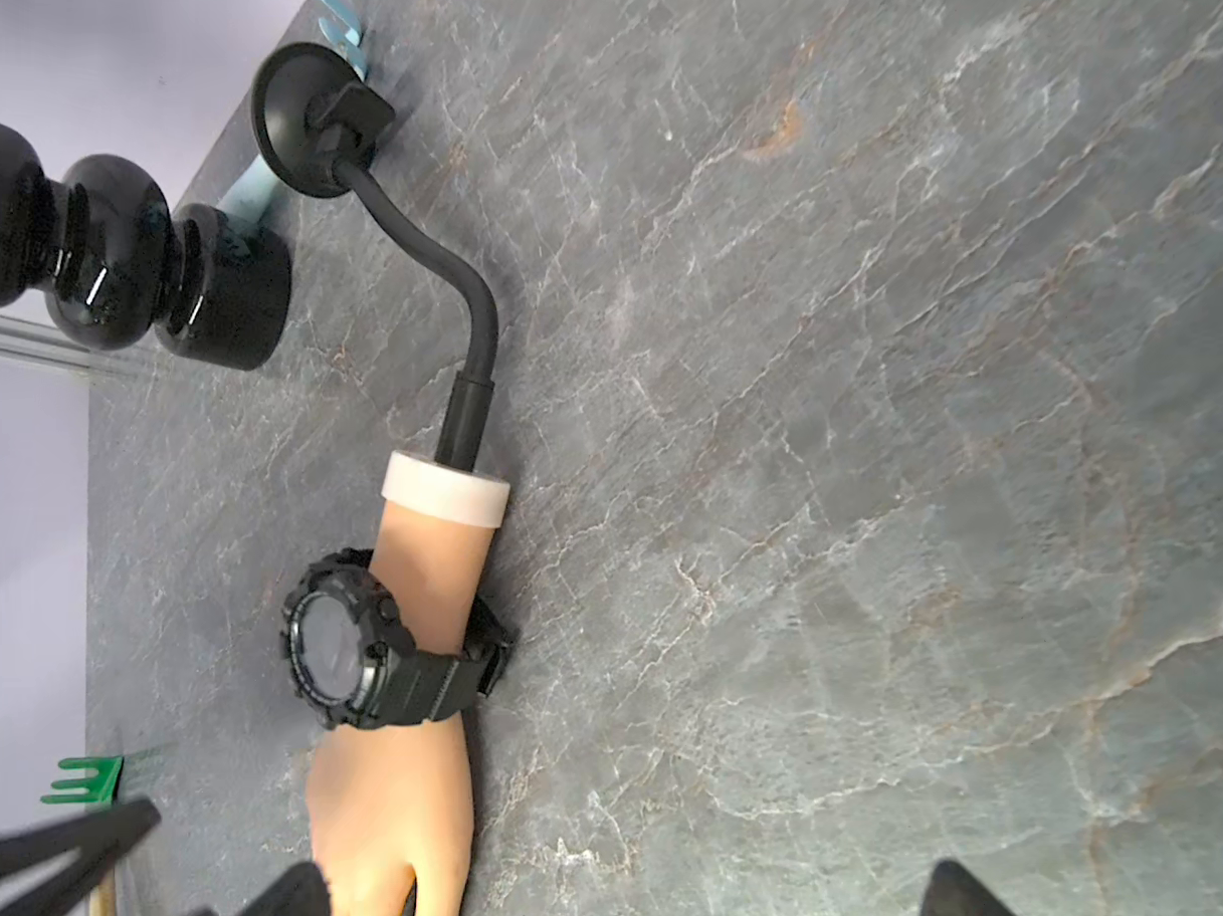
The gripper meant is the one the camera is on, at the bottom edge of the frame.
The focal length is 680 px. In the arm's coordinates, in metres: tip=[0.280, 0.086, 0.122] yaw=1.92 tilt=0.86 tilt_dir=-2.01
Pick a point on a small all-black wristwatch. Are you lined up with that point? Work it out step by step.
Small all-black wristwatch: pixel (368, 679)
Spot straight below the gripper: (896, 760)
Error right in the picture ≈ -0.157 m
Error up in the picture ≈ 0.013 m
Picture right, in the arm's axes = (cos(yaw), sin(yaw)) = (cos(1.92), sin(1.92)) = (-0.342, 0.940)
Picture up, in the arm's axes = (-sin(yaw), cos(yaw)) = (-0.940, -0.342)
Move = error right * picture right + error up * picture up = -0.157 * (-0.342, 0.940) + 0.013 * (-0.940, -0.342) = (0.041, -0.152) m
Target = tip + move = (0.280, 0.086) + (0.041, -0.152) = (0.321, -0.066) m
Distance to move = sqrt(0.041^2 + (-0.152)^2) = 0.157 m
Lined up (within 0.02 m)? 0.157 >= 0.02, so no
